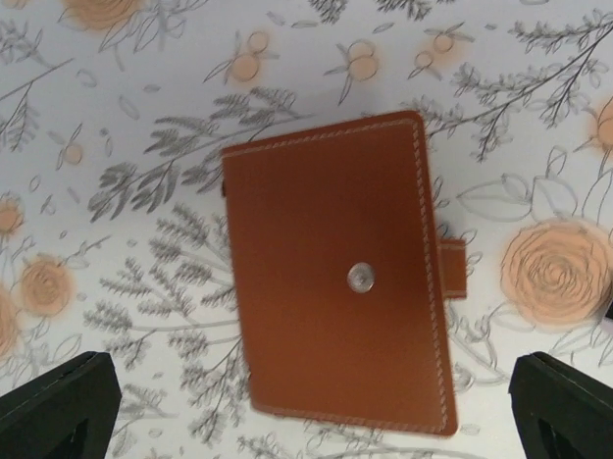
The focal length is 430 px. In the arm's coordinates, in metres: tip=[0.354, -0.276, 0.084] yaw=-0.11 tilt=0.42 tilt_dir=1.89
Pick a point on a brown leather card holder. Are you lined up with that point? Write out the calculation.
Brown leather card holder: pixel (347, 270)
Spot straight below the gripper: (343, 314)
Error right in the image ≈ 0.001 m
Error up in the image ≈ 0.015 m
Image right, in the arm's axes = (cos(yaw), sin(yaw)) = (cos(-0.11), sin(-0.11)) = (0.994, -0.110)
Image up, in the arm's axes = (-sin(yaw), cos(yaw)) = (0.110, 0.994)
Move = error right * image right + error up * image up = 0.001 * (0.994, -0.110) + 0.015 * (0.110, 0.994) = (0.003, 0.015) m
New position = tip + move = (0.354, -0.276) + (0.003, 0.015) = (0.357, -0.261) m
Length of the move = sqrt(0.003^2 + 0.015^2) = 0.015 m
Lined up (within 0.02 m)? 0.015 < 0.02, so yes
